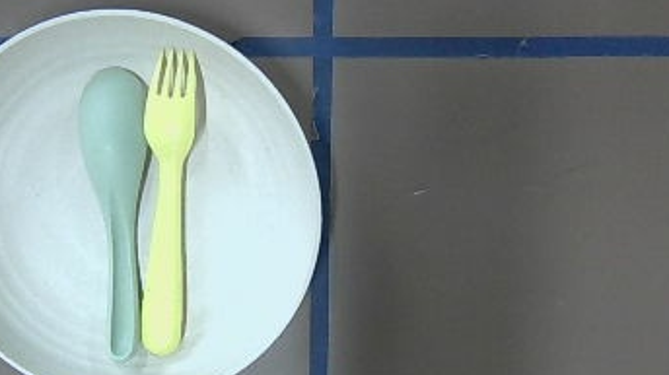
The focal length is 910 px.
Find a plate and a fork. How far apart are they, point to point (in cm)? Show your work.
Plate: pixel (12, 226), depth ≈ 47.6 cm
Fork: pixel (164, 226), depth ≈ 46.5 cm
Gap in the image plane ≈ 8.1 cm
Depth gap = 47.6 - 46.5 = 1.1 cm
Straight-line distance = sqrt(gap in the image plane^2 + depth gap^2) = sqrt(8.1^2 + 1.1^2) = 8.2 cm
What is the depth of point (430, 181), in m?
0.47
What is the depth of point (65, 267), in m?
0.48
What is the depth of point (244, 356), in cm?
47.1
